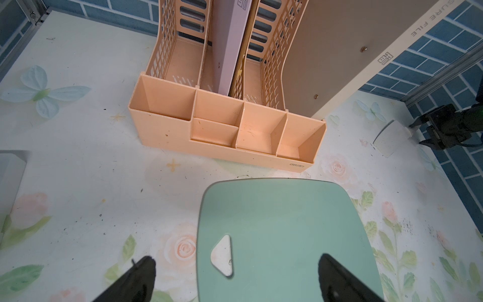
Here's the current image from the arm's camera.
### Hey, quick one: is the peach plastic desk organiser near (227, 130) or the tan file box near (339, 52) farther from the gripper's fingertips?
the tan file box

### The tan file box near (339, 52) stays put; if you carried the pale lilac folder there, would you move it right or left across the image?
right

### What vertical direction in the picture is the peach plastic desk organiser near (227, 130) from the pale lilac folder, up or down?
down

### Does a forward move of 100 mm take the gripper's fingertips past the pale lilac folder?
no

